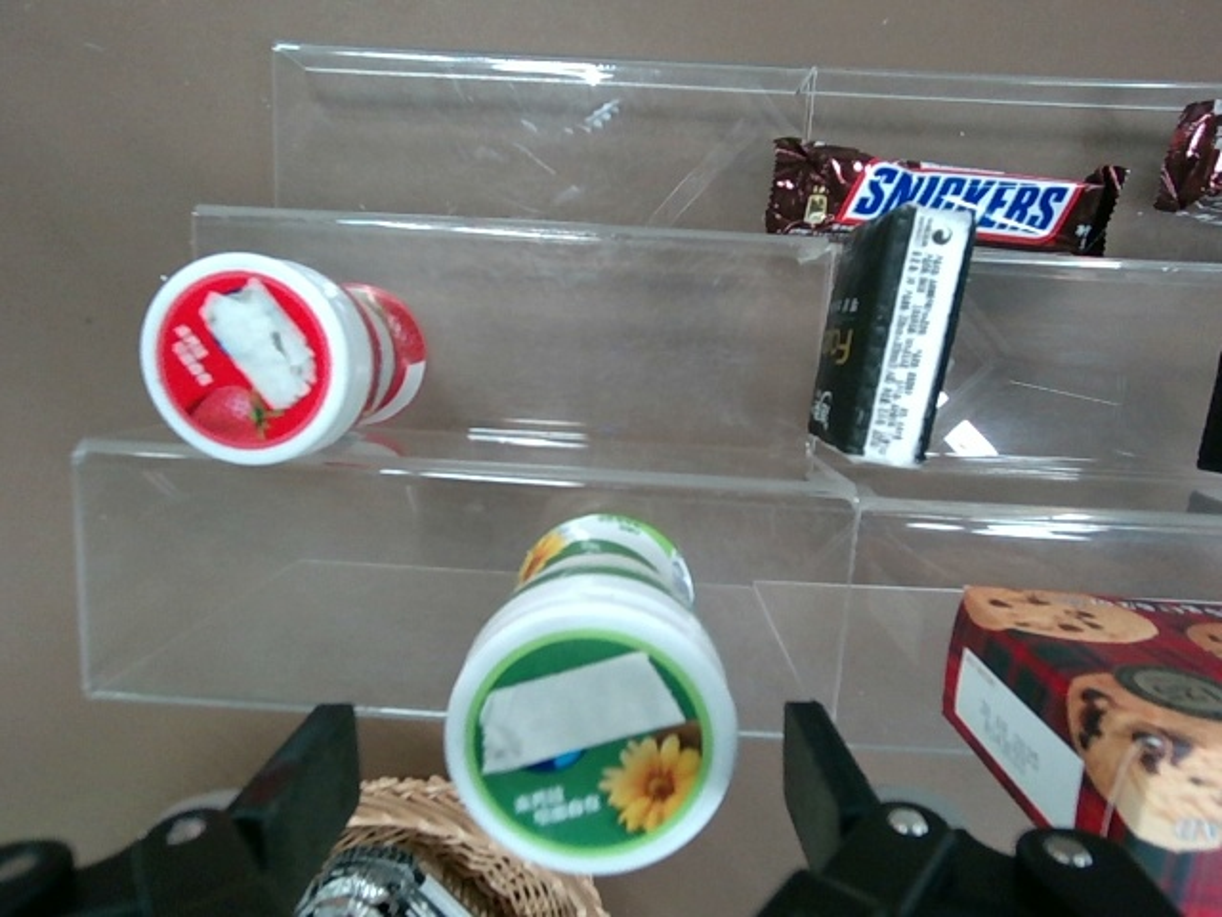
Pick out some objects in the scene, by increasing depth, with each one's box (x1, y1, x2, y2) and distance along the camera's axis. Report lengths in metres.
red cookie box: [943, 586, 1222, 917]; 0.148 m
red white gum bottle: [139, 252, 426, 466]; 0.187 m
clear acrylic display shelf: [74, 46, 1222, 774]; 0.225 m
Snickers chocolate bar: [766, 138, 1127, 256]; 0.307 m
wicker basket: [336, 778, 607, 917]; 0.329 m

